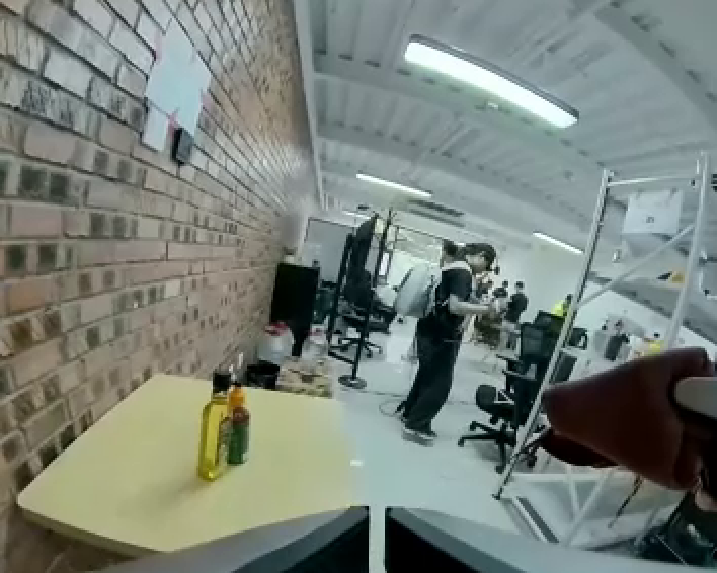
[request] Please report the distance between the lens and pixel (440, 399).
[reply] Roughly 2132 millimetres from the viewpoint.
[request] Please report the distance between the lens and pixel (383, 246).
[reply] Roughly 2880 millimetres from the viewpoint.
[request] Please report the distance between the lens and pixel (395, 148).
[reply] Roughly 3947 millimetres from the viewpoint.
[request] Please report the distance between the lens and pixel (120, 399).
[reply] Roughly 644 millimetres from the viewpoint.
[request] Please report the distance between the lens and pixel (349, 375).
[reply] Roughly 3017 millimetres from the viewpoint.
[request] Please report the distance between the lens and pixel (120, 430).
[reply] Roughly 532 millimetres from the viewpoint.
